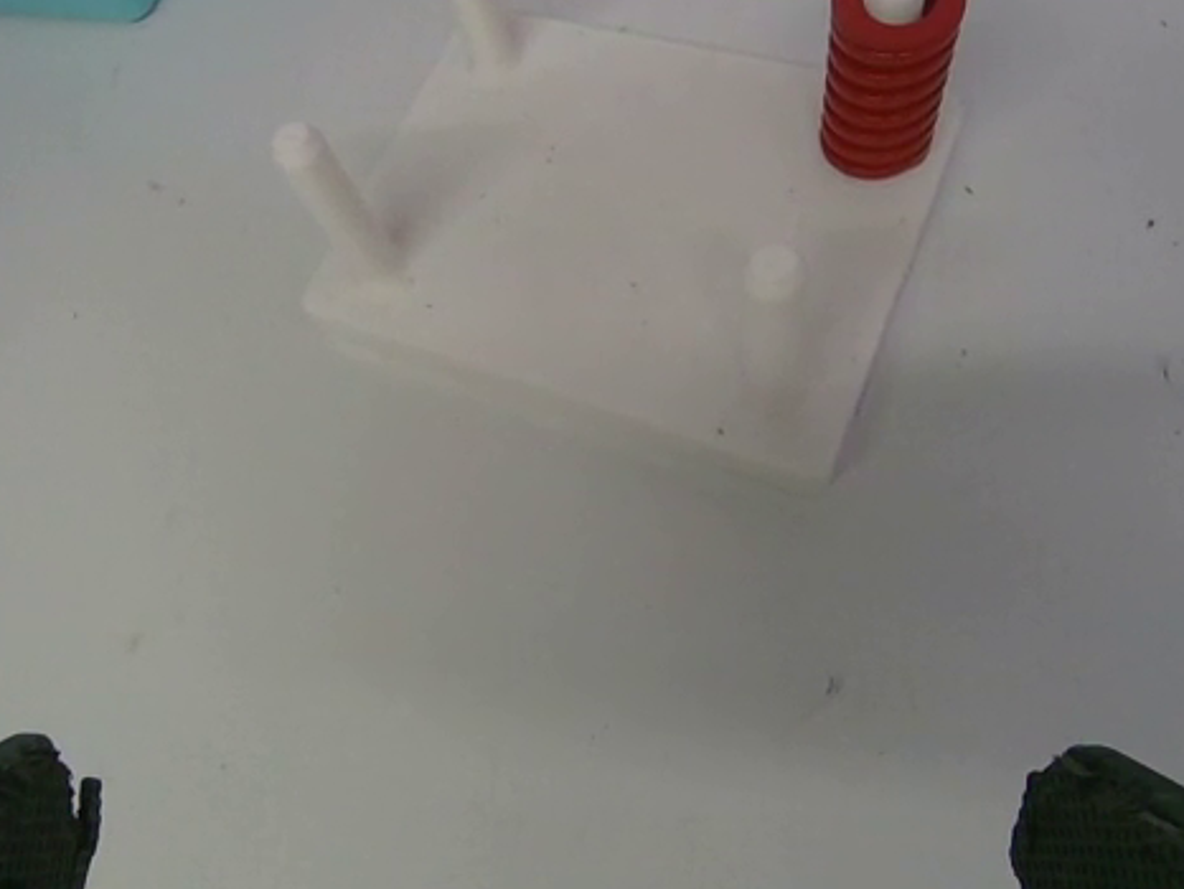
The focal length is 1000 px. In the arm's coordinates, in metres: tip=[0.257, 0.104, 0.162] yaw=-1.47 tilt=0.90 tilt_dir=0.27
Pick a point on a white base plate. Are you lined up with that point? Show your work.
White base plate: pixel (575, 207)
Going straight down, the gripper lands at: (682, 852)
Gap right in the picture: about -0.018 m
Gap up in the picture: about 0.180 m
Picture right, in the arm's axes = (cos(yaw), sin(yaw)) = (cos(-1.47), sin(-1.47)) = (0.101, -0.995)
Picture up, in the arm's axes = (-sin(yaw), cos(yaw)) = (0.995, 0.101)
Move = gap right * picture right + gap up * picture up = -0.018 * (0.101, -0.995) + 0.180 * (0.995, 0.101) = (0.177, 0.036) m
Goal = tip + move = (0.257, 0.104) + (0.177, 0.036) = (0.434, 0.140) m
Distance to move = sqrt(0.177^2 + 0.036^2) = 0.181 m
Lined up (within 0.02 m)? 0.181 >= 0.02, so no
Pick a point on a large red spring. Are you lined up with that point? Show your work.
Large red spring: pixel (885, 69)
Going straight down, the gripper lands at: (682, 852)
Gap right in the picture: about 0.067 m
Gap up in the picture: about 0.174 m
Picture right, in the arm's axes = (cos(yaw), sin(yaw)) = (cos(-1.47), sin(-1.47)) = (0.101, -0.995)
Picture up, in the arm's axes = (-sin(yaw), cos(yaw)) = (0.995, 0.101)
Move = gap right * picture right + gap up * picture up = 0.067 * (0.101, -0.995) + 0.174 * (0.995, 0.101) = (0.180, -0.049) m
Goal = tip + move = (0.257, 0.104) + (0.180, -0.049) = (0.437, 0.055) m
Distance to move = sqrt(0.180^2 + (-0.049)^2) = 0.187 m
Lined up (within 0.02 m)? 0.187 >= 0.02, so no
